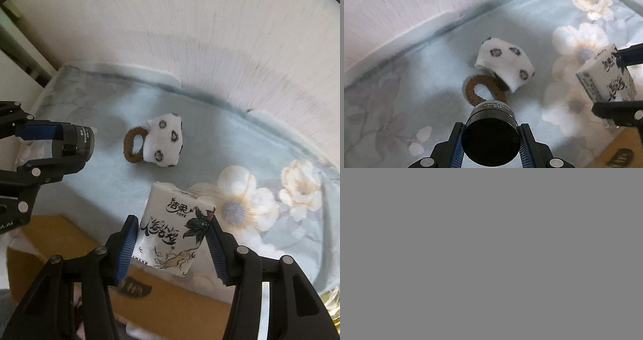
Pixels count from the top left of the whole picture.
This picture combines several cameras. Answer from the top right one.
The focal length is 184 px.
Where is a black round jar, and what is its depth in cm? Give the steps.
Position in the image: (490, 143)
Endpoints: (462, 133), (519, 133)
Size in pixels = 519 - 462 = 57 px
True size ≈ 3.3 cm
Distance = focal length * true size / size in pixels = 184 * 3.3 / 57 = 10.7 cm
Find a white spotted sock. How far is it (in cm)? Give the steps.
Position in the image: (507, 66)
Endpoints: (480, 45), (529, 79)
Size in pixels = sqrt((529 - 480)^2 + (79 - 45)^2) = 60 px
True size ≈ 6.9 cm
Distance = focal length * true size / size in pixels = 184 * 6.9 / 60 = 21.2 cm
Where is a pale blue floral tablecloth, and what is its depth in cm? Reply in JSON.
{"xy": [387, 90], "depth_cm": 22.7}
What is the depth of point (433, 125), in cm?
21.4
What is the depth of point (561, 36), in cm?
24.3
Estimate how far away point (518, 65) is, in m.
0.20
